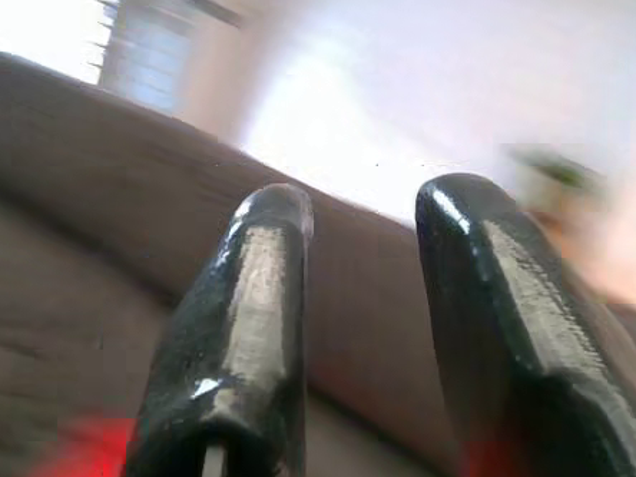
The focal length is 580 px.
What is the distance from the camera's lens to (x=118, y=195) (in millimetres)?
803

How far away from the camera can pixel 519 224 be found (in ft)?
0.243

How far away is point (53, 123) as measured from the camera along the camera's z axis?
34.10 inches

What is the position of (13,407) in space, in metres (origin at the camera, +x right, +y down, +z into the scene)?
(-0.435, 0.241, 0.795)

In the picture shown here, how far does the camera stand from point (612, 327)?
6.9cm

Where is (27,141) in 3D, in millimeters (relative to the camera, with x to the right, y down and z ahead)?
(-462, -156, 882)

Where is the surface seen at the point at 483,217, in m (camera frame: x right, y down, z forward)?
(0.022, -0.003, 0.076)

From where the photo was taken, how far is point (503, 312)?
0.066m

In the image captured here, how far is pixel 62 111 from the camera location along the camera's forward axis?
0.870 meters

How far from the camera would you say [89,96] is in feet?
2.881

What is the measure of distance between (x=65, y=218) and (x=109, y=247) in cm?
9.7

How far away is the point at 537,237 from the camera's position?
0.237 feet

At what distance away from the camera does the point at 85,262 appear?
0.828m
